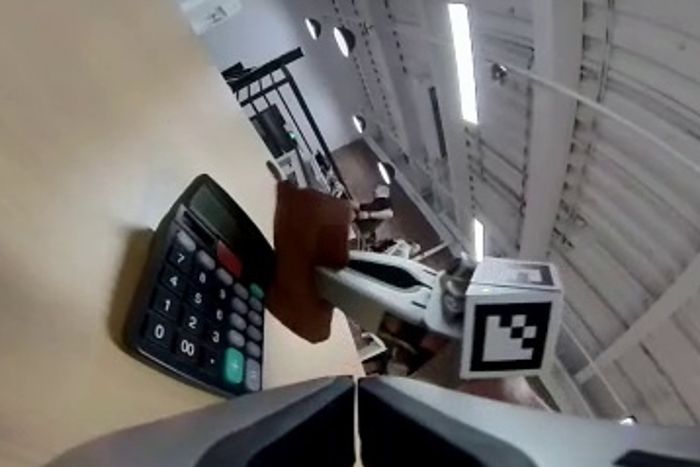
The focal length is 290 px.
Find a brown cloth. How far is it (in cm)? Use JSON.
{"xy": [306, 260], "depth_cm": 25.2}
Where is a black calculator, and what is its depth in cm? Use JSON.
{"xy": [202, 311], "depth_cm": 19.0}
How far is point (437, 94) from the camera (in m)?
3.986
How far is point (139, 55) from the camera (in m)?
0.272
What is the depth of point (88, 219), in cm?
14.1
